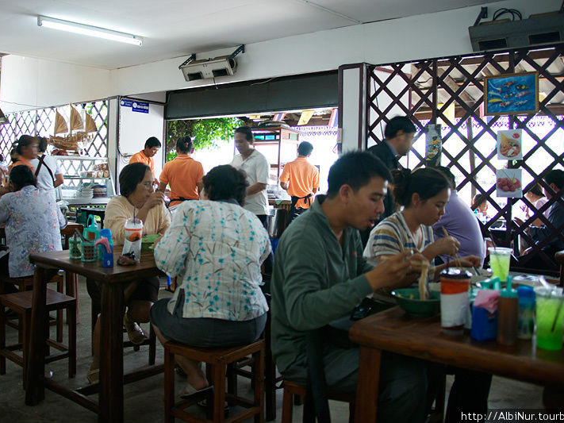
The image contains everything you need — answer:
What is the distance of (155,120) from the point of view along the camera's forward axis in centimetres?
803

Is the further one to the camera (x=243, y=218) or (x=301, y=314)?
(x=243, y=218)

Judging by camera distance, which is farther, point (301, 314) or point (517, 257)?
point (517, 257)

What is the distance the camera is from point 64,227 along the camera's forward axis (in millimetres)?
4292

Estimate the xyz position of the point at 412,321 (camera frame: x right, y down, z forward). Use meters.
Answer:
(0.38, 0.32, 1.44)

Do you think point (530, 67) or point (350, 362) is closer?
point (350, 362)

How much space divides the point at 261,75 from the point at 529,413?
474 centimetres

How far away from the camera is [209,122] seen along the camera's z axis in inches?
347

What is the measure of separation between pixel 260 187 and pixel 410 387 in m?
3.37

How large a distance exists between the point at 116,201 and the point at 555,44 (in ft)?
11.8

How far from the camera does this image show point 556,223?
412 cm

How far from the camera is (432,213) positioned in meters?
2.14

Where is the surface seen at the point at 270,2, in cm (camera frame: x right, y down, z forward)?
(-11, -193, 457)

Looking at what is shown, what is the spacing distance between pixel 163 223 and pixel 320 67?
3112 millimetres

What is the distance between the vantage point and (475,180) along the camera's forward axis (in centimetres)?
450

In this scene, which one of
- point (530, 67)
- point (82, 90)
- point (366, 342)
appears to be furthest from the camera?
point (82, 90)

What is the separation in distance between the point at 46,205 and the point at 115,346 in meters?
1.70

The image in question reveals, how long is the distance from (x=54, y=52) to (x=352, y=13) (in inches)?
183

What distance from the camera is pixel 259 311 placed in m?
2.12

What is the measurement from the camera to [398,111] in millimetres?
5048

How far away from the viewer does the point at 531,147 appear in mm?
4180

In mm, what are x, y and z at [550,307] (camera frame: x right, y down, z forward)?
(660, 236, 1212)

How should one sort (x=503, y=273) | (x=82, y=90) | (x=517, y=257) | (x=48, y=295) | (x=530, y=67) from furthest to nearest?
(x=82, y=90), (x=530, y=67), (x=517, y=257), (x=48, y=295), (x=503, y=273)
